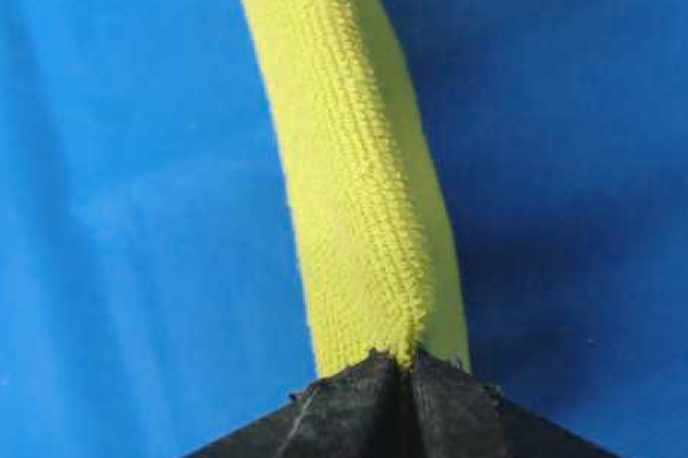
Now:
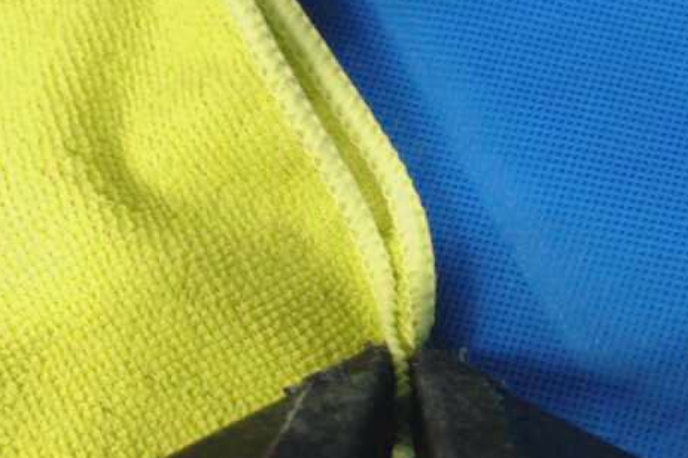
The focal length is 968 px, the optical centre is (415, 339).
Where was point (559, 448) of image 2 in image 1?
on the gripper
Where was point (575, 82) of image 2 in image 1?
out of view
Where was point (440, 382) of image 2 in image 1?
on the gripper
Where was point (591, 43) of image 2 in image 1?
out of view
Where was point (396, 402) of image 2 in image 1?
on the gripper
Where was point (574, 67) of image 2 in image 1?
out of view
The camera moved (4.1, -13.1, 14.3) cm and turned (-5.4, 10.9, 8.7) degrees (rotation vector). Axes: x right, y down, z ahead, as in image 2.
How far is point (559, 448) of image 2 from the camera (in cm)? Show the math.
Same point in image 1: it moves with the camera, so can't triangulate
Estimated depth ≈ 9.8 cm
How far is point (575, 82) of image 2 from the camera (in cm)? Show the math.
Same point in image 1: out of view, so can't triangulate
Estimated depth ≈ 15.9 cm
